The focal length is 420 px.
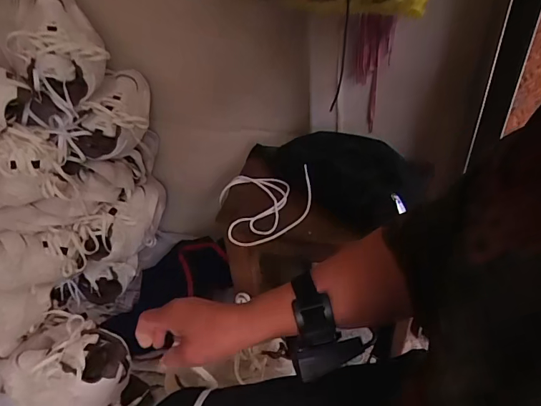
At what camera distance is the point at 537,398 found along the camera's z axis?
210 millimetres

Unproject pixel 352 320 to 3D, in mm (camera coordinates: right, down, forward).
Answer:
(77, 111, 396)

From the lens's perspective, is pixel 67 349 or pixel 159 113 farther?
pixel 159 113

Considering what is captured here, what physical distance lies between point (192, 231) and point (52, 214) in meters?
0.410

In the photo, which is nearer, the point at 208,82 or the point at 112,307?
the point at 208,82

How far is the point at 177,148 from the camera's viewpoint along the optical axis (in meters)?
1.032

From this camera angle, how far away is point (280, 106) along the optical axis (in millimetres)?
1043

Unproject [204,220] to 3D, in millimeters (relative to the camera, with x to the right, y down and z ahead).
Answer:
(-181, 48, 1155)

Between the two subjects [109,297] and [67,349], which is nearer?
[67,349]

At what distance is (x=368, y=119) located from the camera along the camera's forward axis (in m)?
0.731

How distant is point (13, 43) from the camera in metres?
0.735

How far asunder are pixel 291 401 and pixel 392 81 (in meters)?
0.513

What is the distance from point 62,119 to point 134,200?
0.229 m

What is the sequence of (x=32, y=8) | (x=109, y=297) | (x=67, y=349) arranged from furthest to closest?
1. (x=109, y=297)
2. (x=32, y=8)
3. (x=67, y=349)

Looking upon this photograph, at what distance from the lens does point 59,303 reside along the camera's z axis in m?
0.911

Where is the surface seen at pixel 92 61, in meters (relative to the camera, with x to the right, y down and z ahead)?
(-0.329, -0.261, 0.780)

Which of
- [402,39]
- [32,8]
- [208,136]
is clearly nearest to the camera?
[402,39]

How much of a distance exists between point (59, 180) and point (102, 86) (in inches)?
8.60

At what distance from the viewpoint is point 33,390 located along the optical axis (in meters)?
0.701

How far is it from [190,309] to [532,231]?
0.309 m

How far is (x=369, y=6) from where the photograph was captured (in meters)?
0.508

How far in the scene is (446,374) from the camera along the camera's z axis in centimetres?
24.8

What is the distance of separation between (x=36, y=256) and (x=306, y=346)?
2.024 feet
